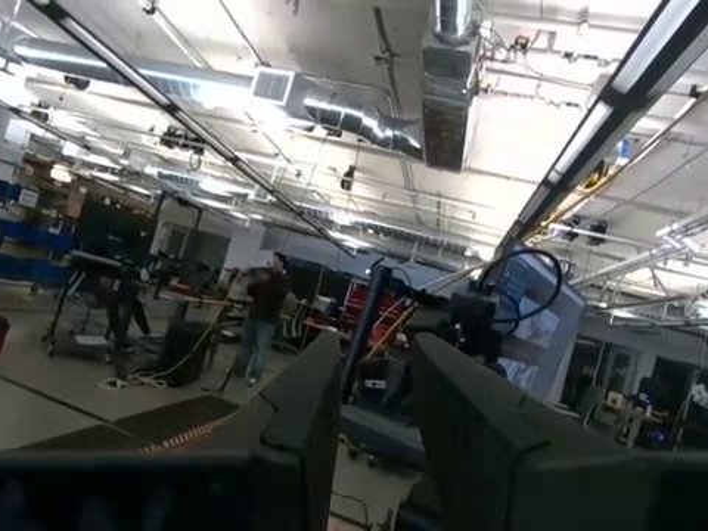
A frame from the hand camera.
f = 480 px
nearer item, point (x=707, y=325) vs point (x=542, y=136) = point (x=542, y=136)
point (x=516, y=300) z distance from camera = 1.15 metres
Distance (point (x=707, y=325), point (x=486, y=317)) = 5.96 metres
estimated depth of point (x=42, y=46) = 4.31 metres
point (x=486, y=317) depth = 0.60 metres
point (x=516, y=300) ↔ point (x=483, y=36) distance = 2.32 metres
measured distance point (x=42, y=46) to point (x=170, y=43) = 1.37 metres
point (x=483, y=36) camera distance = 2.91 metres
